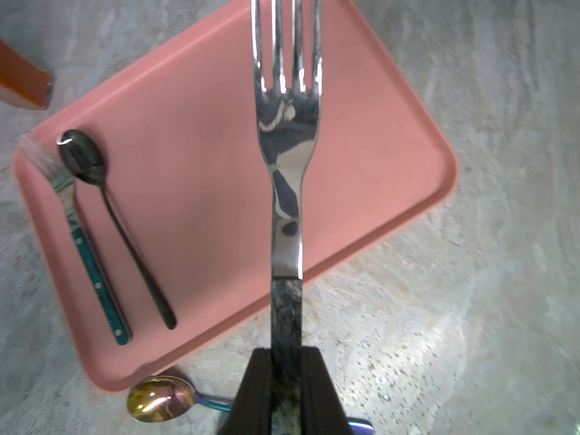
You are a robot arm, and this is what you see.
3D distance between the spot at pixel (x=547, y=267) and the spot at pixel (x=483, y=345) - 84 millimetres.
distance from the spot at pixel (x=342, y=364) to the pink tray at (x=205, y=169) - 217 millimetres.
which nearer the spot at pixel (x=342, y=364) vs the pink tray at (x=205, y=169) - The spot at pixel (x=342, y=364).
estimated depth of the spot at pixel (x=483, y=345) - 208 millimetres.
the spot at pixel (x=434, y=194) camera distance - 226 millimetres.
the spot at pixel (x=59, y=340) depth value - 240 millimetres.
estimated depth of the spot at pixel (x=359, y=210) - 231 millimetres.
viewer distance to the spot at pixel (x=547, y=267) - 212 millimetres.
